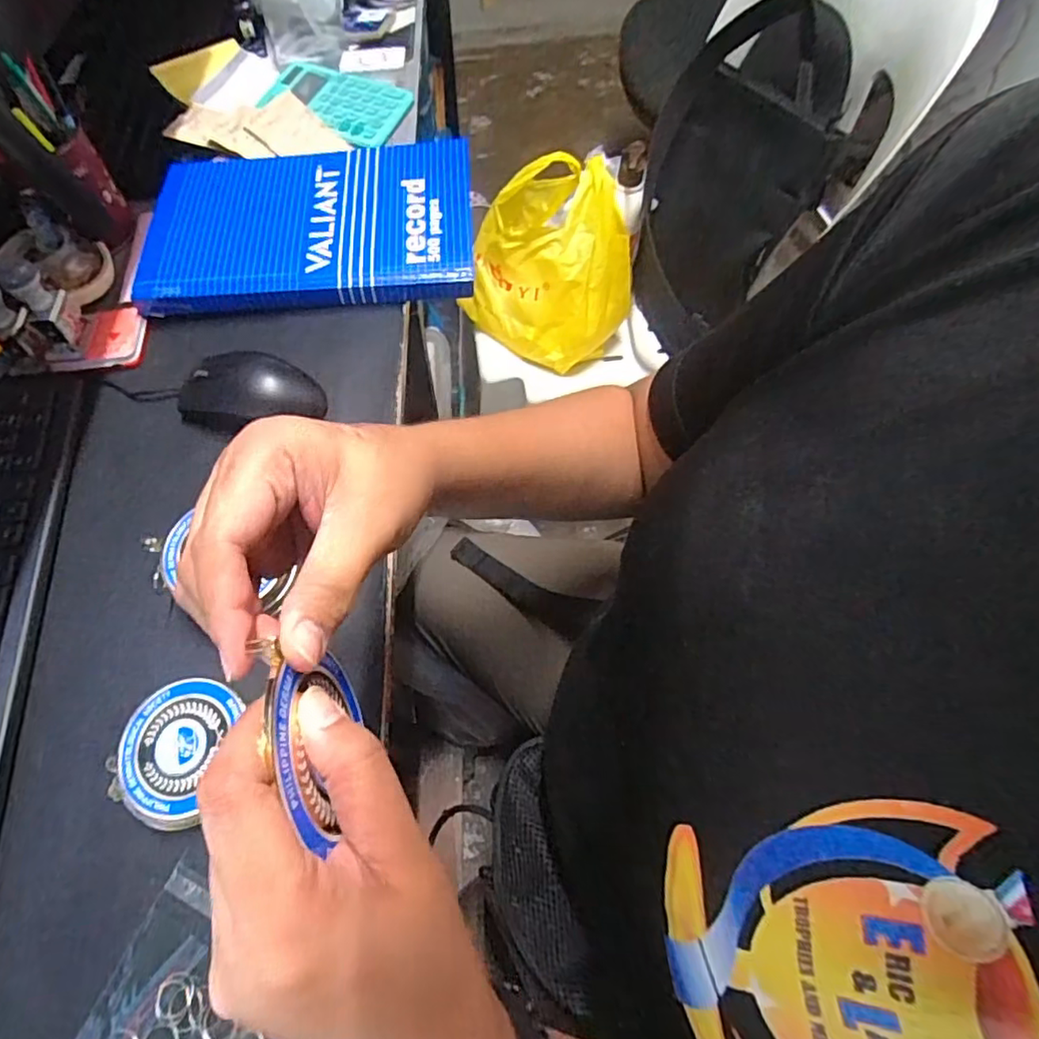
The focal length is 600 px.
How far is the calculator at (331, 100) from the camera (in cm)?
63.4
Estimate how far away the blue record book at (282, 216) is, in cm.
53.4
